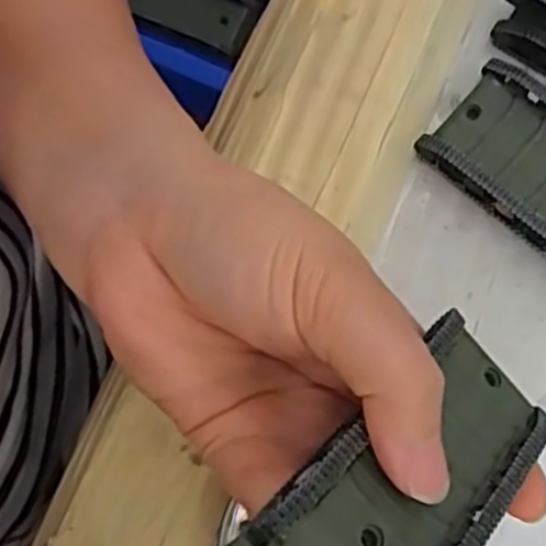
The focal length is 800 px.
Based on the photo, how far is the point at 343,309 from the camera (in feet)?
0.611

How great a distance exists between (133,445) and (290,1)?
0.564 feet

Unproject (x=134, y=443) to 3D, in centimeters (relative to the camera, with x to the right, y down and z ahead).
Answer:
(-4.7, 5.8, 27.5)

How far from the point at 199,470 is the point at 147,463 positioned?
0.058 feet

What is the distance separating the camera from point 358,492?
18.5cm

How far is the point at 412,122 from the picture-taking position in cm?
29.2

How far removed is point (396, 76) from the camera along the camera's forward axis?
0.293 metres

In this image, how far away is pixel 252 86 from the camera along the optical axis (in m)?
0.298

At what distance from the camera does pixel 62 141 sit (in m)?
0.244

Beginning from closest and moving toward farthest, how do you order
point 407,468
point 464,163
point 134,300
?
point 407,468 → point 134,300 → point 464,163

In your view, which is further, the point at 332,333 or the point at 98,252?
the point at 98,252

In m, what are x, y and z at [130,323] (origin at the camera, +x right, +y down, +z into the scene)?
(-0.037, 0.013, 0.211)

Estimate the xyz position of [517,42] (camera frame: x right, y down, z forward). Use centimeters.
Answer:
(8.9, -8.3, 28.6)

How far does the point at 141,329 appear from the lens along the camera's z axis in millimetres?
210

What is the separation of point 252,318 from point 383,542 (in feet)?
0.200

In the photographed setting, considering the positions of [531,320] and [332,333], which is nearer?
[332,333]

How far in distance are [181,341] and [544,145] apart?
14.7 centimetres

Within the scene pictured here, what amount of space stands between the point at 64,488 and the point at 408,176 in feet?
0.531

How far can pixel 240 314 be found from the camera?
195 millimetres

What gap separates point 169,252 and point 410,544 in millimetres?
93

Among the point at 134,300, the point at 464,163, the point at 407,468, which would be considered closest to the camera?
the point at 407,468

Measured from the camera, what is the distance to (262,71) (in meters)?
0.298

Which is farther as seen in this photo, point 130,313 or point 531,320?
point 531,320
